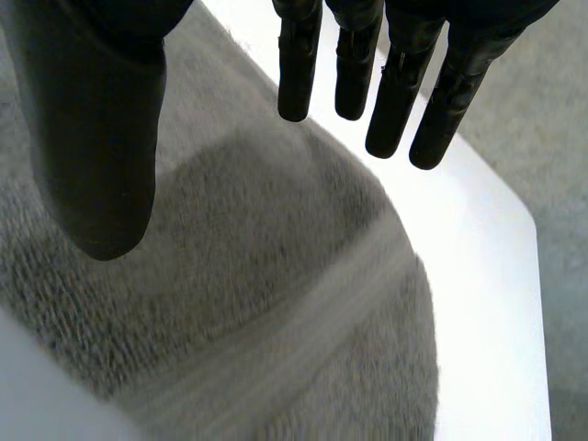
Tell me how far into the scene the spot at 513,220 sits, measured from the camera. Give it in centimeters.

Looks like 50.4 cm.

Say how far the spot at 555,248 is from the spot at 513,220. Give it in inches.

My estimate is 5.9 in.

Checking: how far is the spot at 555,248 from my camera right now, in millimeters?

Looks like 583 mm.

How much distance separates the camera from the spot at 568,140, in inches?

It's roughly 20.3 in from the lens.

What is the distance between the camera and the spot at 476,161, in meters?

Roughly 0.556 m.

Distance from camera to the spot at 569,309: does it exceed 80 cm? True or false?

False

